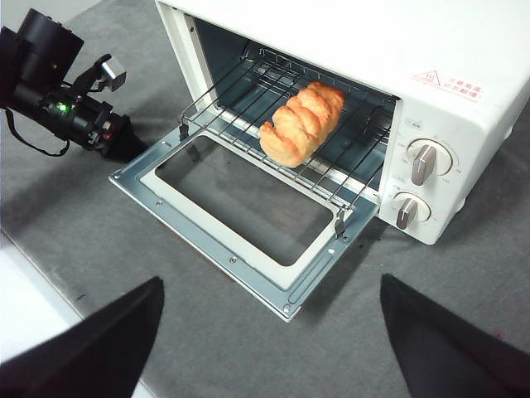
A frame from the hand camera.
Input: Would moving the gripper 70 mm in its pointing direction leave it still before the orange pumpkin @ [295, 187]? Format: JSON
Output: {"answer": null}
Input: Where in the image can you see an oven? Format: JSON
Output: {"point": [464, 99]}
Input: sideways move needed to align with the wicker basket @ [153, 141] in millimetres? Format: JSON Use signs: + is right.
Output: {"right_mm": null}
